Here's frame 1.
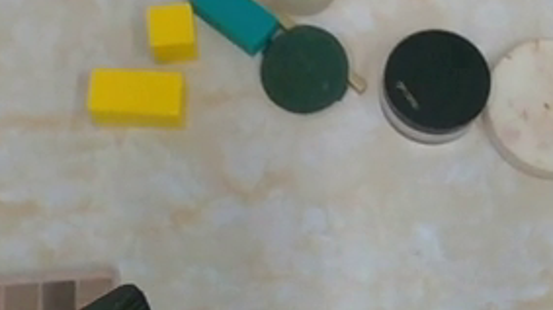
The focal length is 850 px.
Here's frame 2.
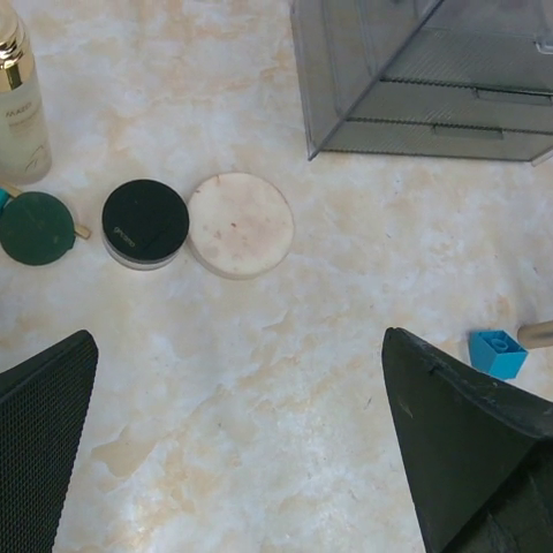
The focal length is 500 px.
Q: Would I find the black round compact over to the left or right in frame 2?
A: Left
